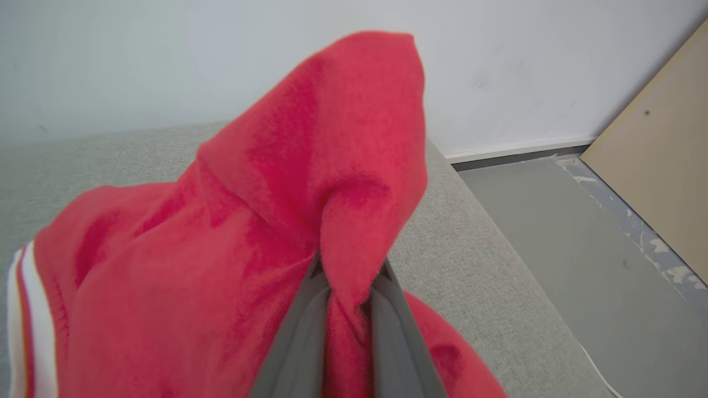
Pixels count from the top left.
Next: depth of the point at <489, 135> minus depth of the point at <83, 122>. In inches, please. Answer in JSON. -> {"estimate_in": 12}
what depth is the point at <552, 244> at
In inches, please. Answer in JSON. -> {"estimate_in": 26}
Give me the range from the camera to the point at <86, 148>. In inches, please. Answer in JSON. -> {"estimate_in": 10}
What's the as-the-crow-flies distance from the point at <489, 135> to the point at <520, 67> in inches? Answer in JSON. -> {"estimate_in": 7}
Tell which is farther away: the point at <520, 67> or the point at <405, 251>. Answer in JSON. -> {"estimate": "point at <520, 67>"}
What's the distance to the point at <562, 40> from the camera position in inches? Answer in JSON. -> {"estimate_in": 20}
